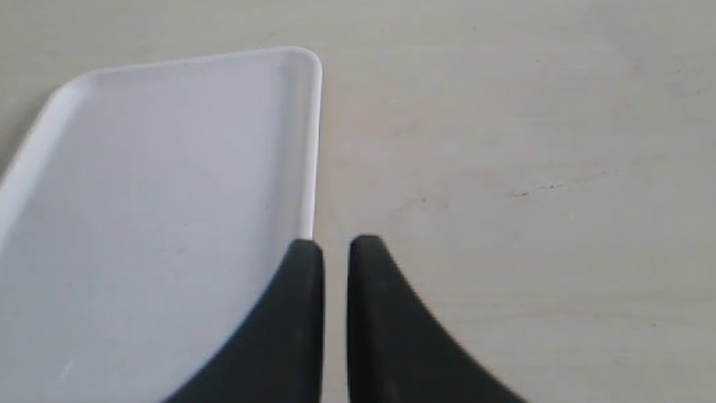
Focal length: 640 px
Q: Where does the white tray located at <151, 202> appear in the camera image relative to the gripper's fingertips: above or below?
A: The white tray located at <151, 202> appears above the gripper's fingertips in the camera image.
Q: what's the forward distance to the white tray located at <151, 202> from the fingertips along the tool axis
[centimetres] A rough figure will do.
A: About 24 cm.
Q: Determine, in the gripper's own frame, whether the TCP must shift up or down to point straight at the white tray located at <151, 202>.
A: The gripper should go down.
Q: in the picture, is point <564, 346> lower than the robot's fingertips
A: Yes.
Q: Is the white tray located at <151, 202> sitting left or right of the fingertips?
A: It's left for the white tray located at <151, 202>.
